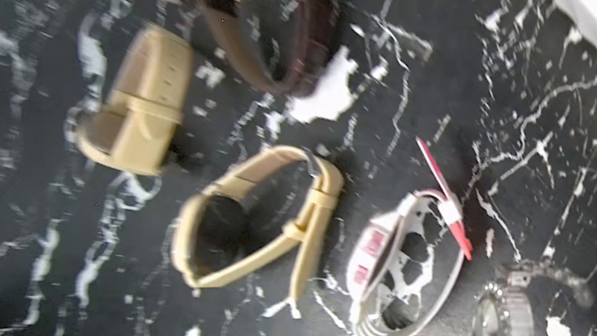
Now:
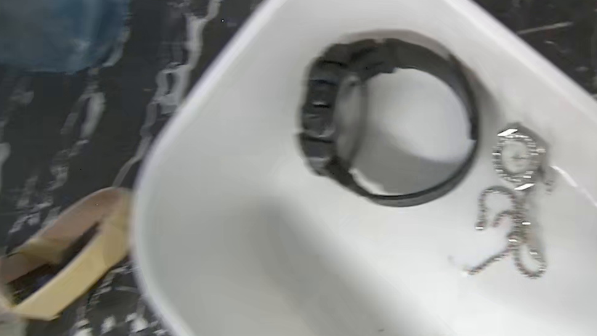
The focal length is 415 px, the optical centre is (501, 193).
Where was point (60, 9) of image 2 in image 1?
out of view
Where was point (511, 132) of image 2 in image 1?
out of view
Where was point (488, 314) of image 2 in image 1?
out of view
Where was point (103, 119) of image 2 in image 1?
out of view
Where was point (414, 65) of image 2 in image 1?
out of view
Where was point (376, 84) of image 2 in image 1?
out of view
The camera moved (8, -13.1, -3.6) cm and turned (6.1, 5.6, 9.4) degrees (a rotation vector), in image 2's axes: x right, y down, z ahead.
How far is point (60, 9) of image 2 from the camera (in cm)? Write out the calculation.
In image 1: out of view, so can't triangulate
Depth ≈ 23.2 cm
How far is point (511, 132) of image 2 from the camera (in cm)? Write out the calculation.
In image 1: out of view, so can't triangulate
Depth ≈ 21.3 cm
